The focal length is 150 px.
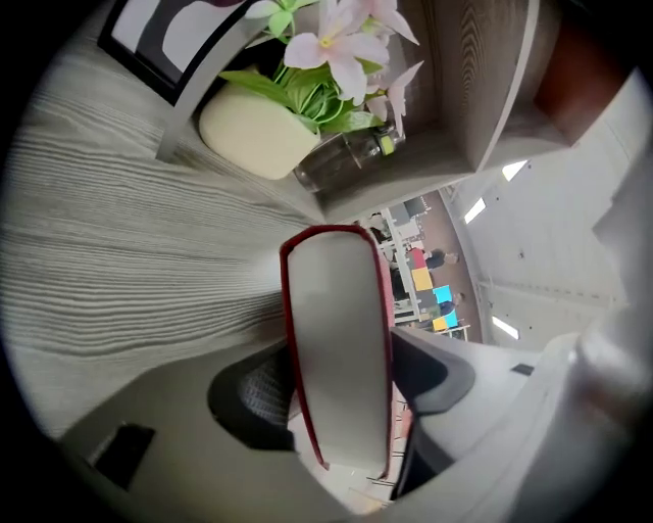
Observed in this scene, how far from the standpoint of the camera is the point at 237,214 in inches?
4.64

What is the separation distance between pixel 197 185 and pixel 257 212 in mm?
61

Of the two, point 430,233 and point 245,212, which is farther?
point 430,233

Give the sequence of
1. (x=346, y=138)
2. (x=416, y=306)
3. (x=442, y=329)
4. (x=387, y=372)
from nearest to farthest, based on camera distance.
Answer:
(x=387, y=372) → (x=346, y=138) → (x=416, y=306) → (x=442, y=329)

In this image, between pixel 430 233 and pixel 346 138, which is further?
pixel 430 233

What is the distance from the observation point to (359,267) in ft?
0.239

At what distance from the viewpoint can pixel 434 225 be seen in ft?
13.111

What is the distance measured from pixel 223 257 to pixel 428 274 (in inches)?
89.88

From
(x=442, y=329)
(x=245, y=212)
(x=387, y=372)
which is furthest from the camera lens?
(x=442, y=329)

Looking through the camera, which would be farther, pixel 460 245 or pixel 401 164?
pixel 460 245

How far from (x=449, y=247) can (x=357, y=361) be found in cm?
513.9

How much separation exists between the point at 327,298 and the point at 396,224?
210.7 centimetres

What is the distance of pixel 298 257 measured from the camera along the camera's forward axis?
79mm

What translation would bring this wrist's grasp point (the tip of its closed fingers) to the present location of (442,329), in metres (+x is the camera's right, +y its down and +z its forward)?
(3.070, 1.946, 3.455)

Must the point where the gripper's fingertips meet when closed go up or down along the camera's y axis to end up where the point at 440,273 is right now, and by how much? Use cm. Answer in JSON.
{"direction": "down", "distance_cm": 37.9}

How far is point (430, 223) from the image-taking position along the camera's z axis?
4029 millimetres

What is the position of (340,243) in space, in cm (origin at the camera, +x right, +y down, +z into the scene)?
(0.4, -0.8, 7.7)

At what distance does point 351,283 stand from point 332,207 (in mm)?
227

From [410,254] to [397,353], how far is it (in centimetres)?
216.3

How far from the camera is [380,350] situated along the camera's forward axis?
0.210 ft

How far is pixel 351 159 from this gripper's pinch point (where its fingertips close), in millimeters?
225

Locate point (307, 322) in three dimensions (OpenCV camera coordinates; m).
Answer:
(-0.013, 0.032, 0.072)

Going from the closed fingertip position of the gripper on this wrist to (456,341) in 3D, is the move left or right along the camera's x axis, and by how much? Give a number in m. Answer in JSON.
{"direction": "right", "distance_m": 0.048}

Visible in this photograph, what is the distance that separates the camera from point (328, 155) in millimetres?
203

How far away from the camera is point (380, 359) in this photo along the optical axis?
0.063 meters

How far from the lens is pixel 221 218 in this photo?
104 mm

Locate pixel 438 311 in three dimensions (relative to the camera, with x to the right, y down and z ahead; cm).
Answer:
(150.9, 75.4, 189.0)
